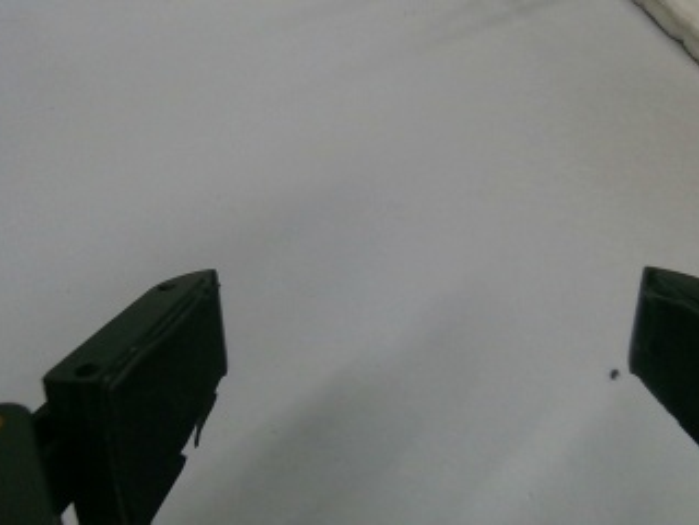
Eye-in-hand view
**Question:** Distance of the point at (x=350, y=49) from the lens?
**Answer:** 25.8cm

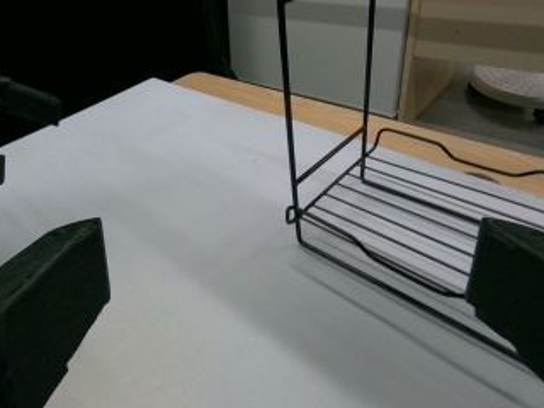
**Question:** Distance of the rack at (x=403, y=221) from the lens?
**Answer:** 33.2cm

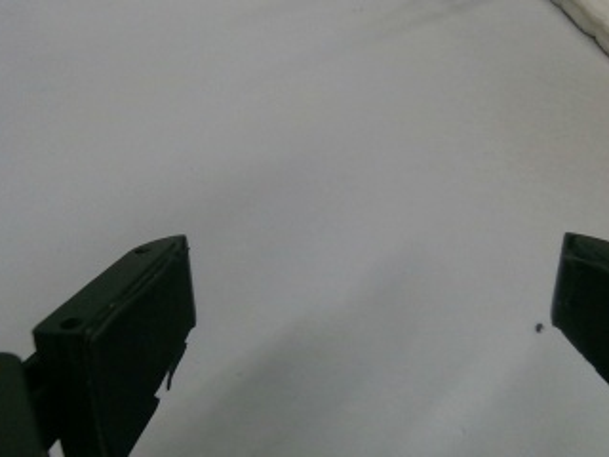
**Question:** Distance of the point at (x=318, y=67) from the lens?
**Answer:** 24.1cm

